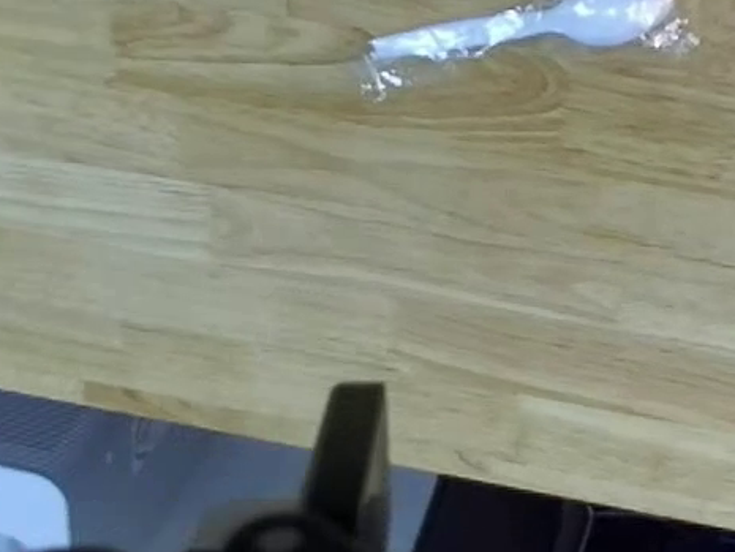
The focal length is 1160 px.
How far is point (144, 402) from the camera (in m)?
0.729
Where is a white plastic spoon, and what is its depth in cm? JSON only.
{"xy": [612, 11], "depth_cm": 53.9}
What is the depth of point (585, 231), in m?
0.610
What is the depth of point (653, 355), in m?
0.641
